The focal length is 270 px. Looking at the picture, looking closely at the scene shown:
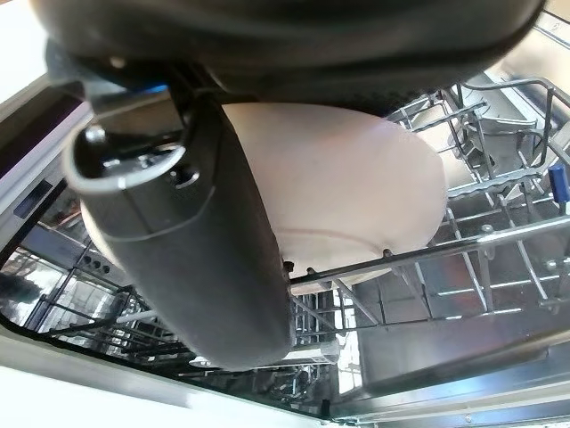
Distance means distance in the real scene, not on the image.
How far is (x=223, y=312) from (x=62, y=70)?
0.060 m

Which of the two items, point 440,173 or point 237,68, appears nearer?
point 237,68

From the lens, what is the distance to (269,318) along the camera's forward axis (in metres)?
0.077

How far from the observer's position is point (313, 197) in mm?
102

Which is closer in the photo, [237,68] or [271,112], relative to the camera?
[237,68]

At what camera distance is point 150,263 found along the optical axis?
6.0 centimetres

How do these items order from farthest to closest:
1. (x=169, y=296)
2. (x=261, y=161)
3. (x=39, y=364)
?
(x=39, y=364), (x=261, y=161), (x=169, y=296)

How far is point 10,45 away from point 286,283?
0.751ft

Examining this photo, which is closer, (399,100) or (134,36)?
(134,36)

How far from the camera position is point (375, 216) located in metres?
0.116

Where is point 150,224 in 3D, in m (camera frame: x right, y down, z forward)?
(-0.026, 0.000, 0.054)

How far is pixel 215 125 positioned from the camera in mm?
55

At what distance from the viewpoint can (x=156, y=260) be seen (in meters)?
0.060

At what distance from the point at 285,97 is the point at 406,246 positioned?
0.099 metres

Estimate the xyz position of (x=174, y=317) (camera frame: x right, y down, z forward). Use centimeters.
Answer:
(-2.9, 2.5, 7.2)

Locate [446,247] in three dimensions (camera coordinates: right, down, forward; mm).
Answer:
(70, 10, 116)

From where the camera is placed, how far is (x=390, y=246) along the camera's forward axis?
0.130m

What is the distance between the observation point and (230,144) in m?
0.058

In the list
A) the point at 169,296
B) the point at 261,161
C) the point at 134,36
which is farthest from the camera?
the point at 261,161

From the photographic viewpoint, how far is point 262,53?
5.0 cm

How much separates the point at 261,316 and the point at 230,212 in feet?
0.108

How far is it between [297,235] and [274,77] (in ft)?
0.212
